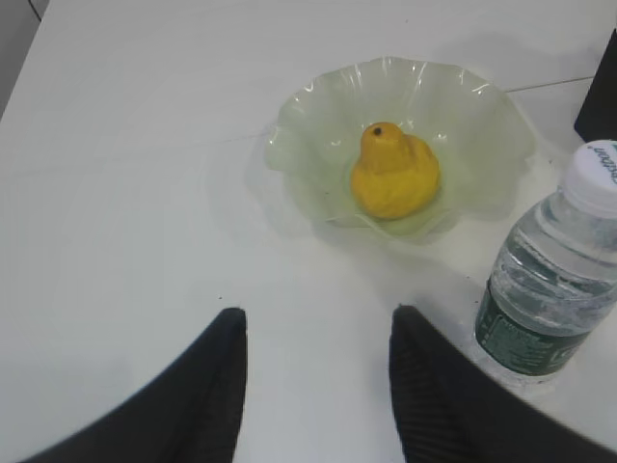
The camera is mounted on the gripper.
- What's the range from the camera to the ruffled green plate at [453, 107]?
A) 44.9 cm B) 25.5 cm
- A) 44.9 cm
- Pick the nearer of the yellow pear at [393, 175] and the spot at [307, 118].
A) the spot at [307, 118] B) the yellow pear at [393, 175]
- B) the yellow pear at [393, 175]
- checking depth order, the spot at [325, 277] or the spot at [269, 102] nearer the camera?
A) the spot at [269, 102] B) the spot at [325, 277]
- B) the spot at [325, 277]
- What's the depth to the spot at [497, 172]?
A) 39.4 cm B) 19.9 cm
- A) 39.4 cm
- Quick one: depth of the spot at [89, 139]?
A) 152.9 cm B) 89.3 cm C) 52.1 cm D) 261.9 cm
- C) 52.1 cm
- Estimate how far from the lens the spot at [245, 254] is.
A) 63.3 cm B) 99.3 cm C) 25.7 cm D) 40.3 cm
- D) 40.3 cm
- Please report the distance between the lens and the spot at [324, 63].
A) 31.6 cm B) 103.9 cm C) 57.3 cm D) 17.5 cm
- C) 57.3 cm
